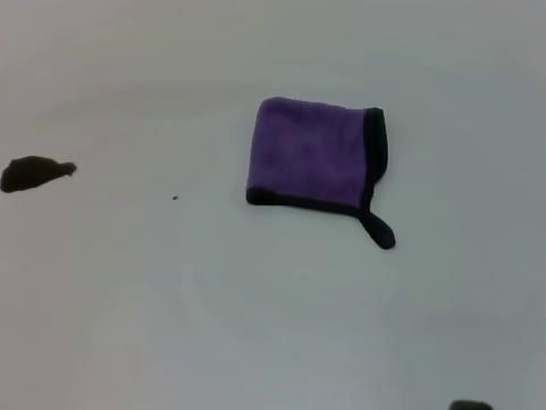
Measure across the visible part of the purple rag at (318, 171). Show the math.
Actual size ≈ 11.3 cm
Edge pixels: (250, 164), (379, 178)
Size in pixels = √((379 − 250)² + (178 − 164)²) = 130 px
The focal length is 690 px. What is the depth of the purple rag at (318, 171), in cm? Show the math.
Depth = focal length × actual size / size in pixels = 690 × 11.3 / 130 = 60.0 cm
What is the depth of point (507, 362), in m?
0.518
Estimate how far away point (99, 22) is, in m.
0.727
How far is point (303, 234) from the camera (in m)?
0.580
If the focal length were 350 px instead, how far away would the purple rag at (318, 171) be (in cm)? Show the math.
Depth = focal length × actual size / size in pixels = 350 × 11.3 / 130 = 30.4 cm
